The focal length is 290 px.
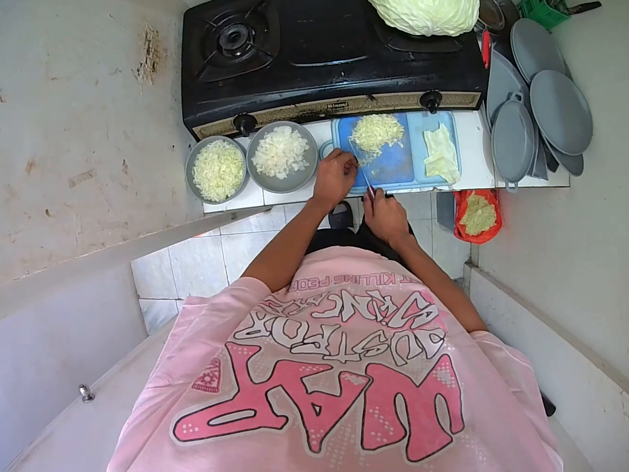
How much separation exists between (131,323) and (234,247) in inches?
39.32

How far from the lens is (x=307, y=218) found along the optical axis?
1.787 feet

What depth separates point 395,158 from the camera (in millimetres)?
648

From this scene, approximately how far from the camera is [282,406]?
207mm

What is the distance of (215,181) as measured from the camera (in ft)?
2.153

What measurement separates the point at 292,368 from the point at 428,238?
142.9cm

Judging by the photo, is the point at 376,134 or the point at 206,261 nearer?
the point at 376,134

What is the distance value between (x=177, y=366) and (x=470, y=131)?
788 millimetres

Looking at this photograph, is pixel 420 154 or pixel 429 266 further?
pixel 420 154

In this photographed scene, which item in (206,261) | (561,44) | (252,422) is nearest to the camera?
(252,422)

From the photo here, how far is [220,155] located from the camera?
2.112 ft

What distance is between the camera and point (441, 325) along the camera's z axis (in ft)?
1.057

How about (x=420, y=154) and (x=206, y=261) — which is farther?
(x=206, y=261)

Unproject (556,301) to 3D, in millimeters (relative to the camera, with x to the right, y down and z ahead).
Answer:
(746, 203, 640)

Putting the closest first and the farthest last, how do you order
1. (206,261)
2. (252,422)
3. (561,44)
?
(252,422) < (561,44) < (206,261)

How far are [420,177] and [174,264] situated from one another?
5.285ft

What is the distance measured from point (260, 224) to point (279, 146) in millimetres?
983

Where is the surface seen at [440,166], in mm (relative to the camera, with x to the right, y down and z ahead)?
(305, -171, 643)

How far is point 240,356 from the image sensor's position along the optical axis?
0.893 feet

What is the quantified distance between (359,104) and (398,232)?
0.963ft

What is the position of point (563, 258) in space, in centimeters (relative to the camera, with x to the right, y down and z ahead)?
(74.5, 6.7, 62.2)

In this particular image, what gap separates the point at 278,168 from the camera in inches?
26.50

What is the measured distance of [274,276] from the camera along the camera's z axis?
0.433 metres
